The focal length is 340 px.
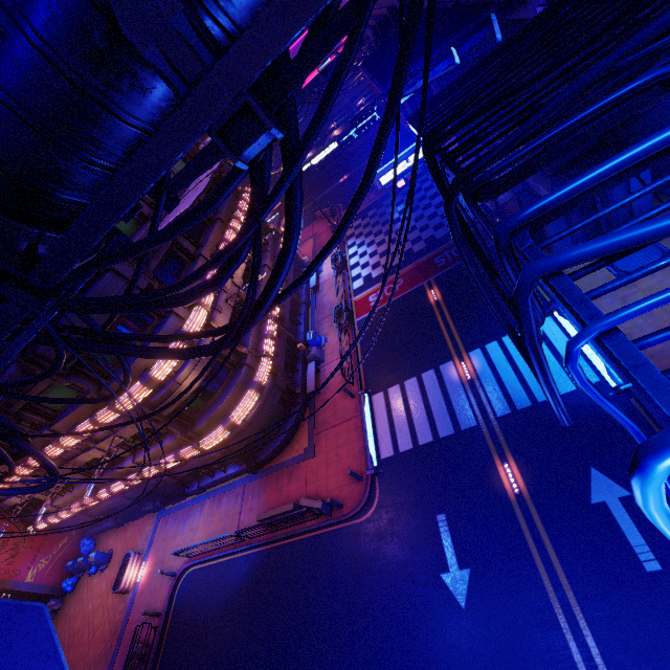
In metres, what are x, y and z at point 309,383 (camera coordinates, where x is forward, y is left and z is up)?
(21.81, 1.67, -3.17)

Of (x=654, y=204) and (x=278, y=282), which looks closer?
(x=278, y=282)

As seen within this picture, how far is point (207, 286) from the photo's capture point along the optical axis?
4.56 metres

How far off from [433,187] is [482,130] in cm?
2874

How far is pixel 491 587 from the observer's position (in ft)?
36.4

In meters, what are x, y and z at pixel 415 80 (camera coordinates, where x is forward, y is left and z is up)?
(5.68, -1.36, 4.32)

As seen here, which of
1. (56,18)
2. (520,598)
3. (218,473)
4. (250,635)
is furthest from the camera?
(218,473)

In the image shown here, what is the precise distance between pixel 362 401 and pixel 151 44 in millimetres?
18216

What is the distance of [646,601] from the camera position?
9.02 m

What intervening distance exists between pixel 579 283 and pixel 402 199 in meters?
19.5

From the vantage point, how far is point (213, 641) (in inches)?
635

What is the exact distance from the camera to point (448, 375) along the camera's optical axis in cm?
1694

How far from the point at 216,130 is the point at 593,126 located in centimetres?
254

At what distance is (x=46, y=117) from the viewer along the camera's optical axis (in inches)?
93.1

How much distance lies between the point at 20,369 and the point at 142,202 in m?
10.2

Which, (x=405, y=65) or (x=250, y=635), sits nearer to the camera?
(x=405, y=65)

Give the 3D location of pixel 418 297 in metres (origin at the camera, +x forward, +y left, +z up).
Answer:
(21.78, -5.41, 2.42)

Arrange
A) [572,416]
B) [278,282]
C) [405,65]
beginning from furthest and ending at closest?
[572,416]
[278,282]
[405,65]

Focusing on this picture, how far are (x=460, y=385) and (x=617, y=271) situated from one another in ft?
27.1

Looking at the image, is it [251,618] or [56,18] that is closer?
[56,18]

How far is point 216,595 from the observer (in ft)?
57.7

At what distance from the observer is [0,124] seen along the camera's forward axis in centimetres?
238

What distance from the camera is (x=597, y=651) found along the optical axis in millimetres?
9016
